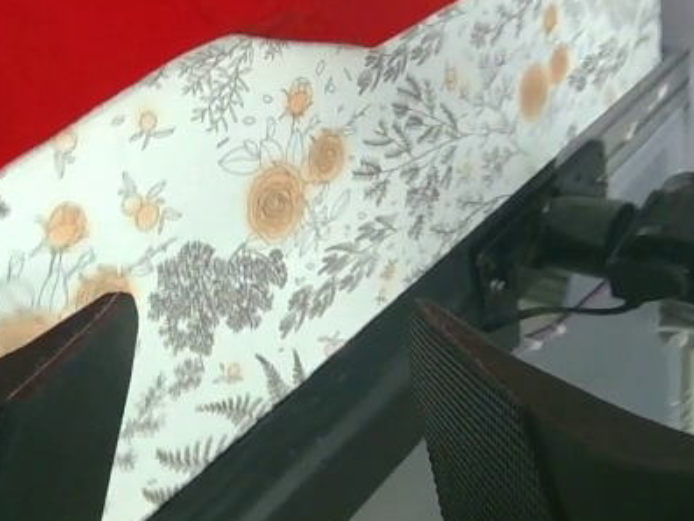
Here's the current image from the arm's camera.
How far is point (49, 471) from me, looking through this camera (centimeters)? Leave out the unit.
9.5
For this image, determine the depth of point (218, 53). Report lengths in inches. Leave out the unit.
12.2
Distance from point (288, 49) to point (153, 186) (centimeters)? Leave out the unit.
10.0
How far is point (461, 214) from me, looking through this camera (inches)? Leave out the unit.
19.2
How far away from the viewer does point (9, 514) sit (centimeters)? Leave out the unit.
8.1
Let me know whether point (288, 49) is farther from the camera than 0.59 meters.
No
